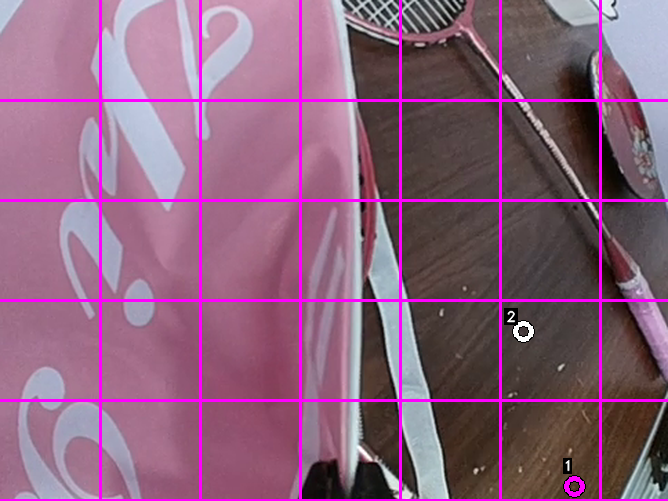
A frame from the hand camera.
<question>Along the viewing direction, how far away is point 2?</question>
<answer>around 25.9 centimeters</answer>
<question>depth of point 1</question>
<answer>around 27.9 centimeters</answer>
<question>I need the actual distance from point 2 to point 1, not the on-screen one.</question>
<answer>around 14.0 centimeters</answer>
